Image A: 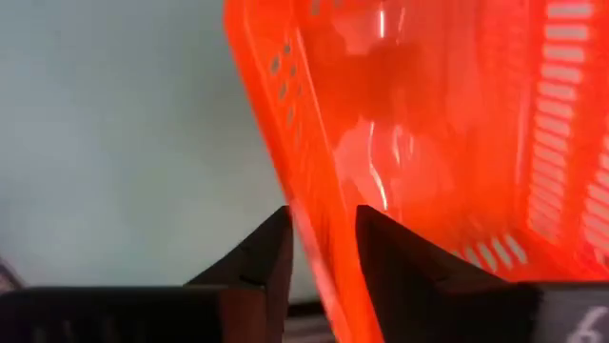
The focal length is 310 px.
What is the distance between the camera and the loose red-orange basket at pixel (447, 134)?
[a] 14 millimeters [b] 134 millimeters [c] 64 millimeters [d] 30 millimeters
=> b
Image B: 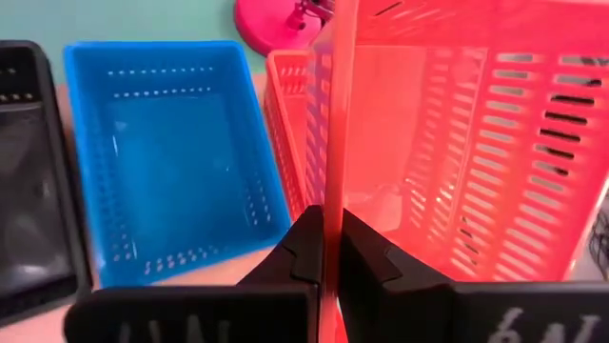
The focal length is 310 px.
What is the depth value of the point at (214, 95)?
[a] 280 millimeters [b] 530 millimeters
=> a
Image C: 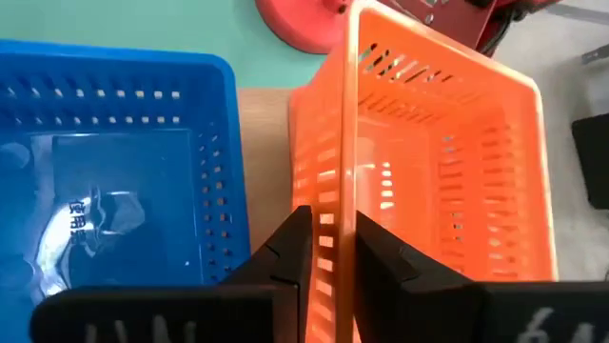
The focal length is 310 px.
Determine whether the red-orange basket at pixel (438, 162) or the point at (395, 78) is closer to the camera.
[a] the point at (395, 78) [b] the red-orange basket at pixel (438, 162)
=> a
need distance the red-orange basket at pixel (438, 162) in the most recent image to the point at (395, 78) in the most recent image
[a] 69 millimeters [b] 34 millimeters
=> a
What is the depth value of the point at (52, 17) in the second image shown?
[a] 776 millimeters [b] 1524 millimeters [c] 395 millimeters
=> c
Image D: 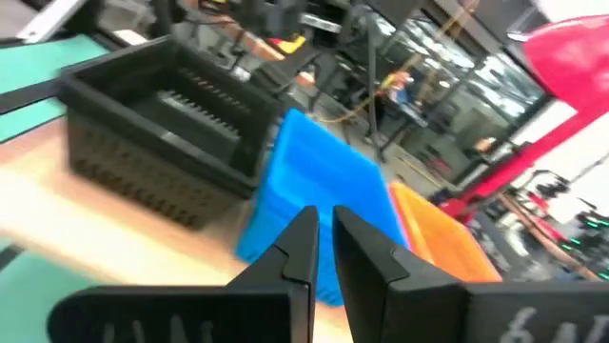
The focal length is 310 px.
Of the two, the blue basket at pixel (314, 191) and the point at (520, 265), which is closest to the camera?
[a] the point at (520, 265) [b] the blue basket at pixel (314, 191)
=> b
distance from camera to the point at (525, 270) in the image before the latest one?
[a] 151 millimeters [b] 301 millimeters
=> a
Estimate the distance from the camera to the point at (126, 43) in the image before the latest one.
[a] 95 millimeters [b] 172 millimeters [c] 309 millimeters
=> c
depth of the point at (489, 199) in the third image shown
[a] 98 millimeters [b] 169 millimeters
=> b
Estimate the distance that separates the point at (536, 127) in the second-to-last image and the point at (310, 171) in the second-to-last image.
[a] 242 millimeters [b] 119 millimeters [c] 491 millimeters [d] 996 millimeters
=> b
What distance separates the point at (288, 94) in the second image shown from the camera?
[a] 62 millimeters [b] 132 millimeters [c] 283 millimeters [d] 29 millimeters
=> c
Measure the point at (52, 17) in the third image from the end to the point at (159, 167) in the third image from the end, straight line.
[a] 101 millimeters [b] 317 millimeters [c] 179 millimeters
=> b
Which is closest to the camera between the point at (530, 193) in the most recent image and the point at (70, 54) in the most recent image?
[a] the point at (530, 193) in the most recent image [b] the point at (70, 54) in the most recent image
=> b
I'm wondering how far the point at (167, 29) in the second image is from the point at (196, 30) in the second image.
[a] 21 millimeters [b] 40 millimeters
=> b
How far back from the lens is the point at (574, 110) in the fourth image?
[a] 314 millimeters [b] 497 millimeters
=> a
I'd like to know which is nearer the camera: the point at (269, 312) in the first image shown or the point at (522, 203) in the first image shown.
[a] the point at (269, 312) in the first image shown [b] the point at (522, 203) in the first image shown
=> a
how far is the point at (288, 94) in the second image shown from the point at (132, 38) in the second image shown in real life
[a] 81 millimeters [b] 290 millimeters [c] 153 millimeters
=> b
